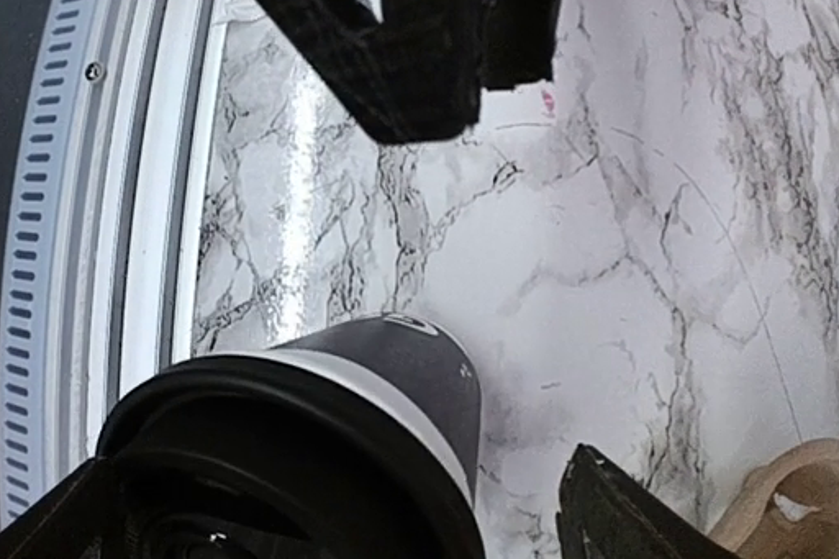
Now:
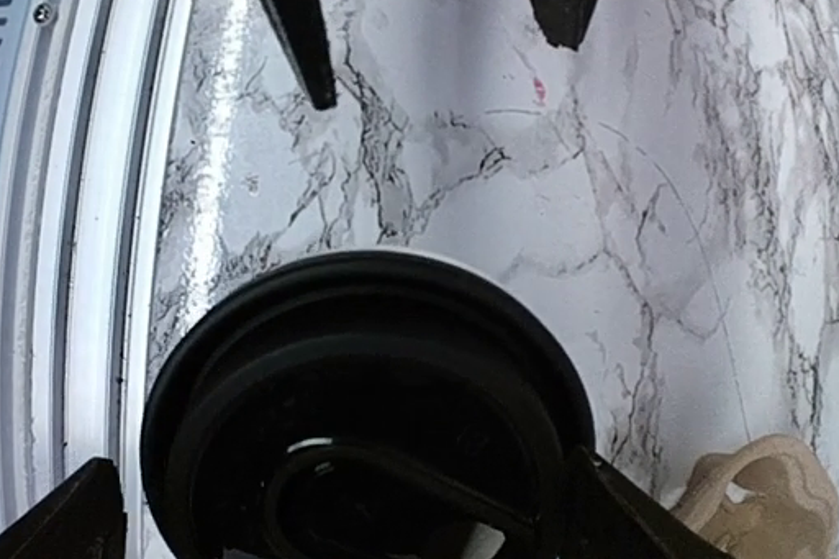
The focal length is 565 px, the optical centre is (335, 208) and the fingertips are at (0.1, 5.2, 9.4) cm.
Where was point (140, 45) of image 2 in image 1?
[179, 92]
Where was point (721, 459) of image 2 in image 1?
[763, 471]
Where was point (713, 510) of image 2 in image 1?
[754, 524]
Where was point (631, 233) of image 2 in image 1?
[655, 237]
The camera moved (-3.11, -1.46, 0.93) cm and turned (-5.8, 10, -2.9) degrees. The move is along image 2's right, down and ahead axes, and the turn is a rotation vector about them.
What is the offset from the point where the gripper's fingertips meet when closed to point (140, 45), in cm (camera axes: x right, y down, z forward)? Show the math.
In image 1: (179, 92)
Lens distortion: too large to triangulate
Estimated depth: about 22.8 cm
Right of the camera: about -8.5 cm
Down from the camera: about -7.1 cm
From the fingertips = (right, down, depth) - fingertips = (-8.5, -7.1, 22.8) - (0.1, 5.2, 9.4) = (-8.6, -12.3, 13.4) cm
Is that point where the fingertips would close? no
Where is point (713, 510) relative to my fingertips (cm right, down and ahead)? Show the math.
In image 1: (754, 524)
Lens distortion: large, but it has little effect on this depth
Without the rotation = (754, 524) rotated by (5.8, -10, 2.9) degrees = (590, 442)
Shift in x = 590 - 713 = -123 px
Pixels from centre = 590 - 335 = 255 px
Depth = (focal length * move right - pixels from centre * move ahead) / shift = (565 * (-3.11) - 255 * 0.93) / (-123) = (-1757.15 - 237.15) / (-123) = -1994.3 / (-123) = 16.2 cm
Right of the camera: about 14.6 cm
Down from the camera: about 11.6 cm
From the fingertips = (right, down, depth) - fingertips = (14.6, 11.6, 16.2) - (0.1, 5.2, 9.4) = (14.5, 6.4, 6.8) cm
Is that point where the fingertips would close? no
